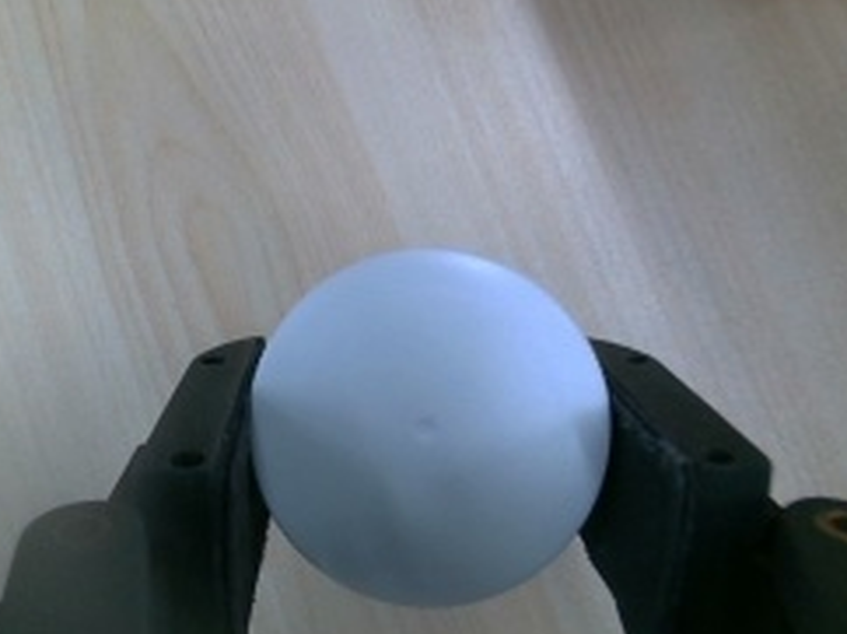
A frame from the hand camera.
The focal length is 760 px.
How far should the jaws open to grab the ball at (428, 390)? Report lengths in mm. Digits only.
40
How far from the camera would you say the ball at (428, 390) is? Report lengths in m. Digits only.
0.081
